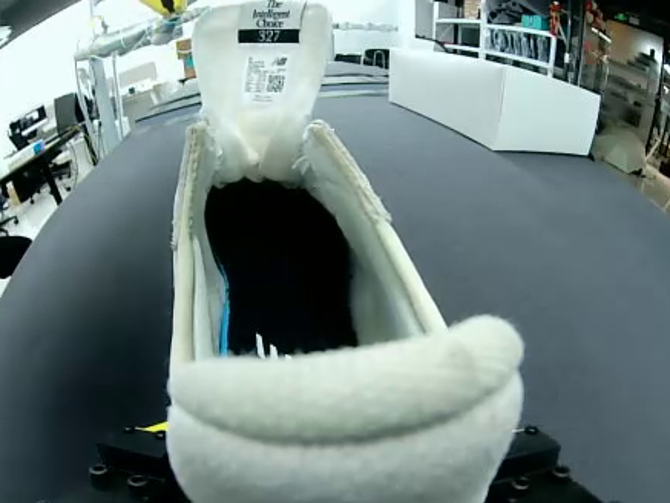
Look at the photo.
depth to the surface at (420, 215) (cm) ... 27.9
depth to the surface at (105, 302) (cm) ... 19.9
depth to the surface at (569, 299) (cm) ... 19.1
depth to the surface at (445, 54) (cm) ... 47.5
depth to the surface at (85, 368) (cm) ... 15.1
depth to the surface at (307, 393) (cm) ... 4.4
